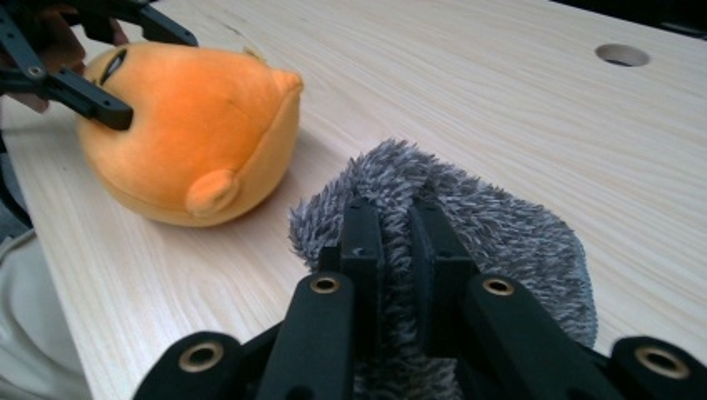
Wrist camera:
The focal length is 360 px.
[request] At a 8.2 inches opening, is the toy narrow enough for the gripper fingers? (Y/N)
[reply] Y
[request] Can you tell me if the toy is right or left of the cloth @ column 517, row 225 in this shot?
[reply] left
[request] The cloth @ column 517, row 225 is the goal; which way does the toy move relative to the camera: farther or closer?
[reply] closer
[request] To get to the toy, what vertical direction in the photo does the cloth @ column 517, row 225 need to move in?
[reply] up
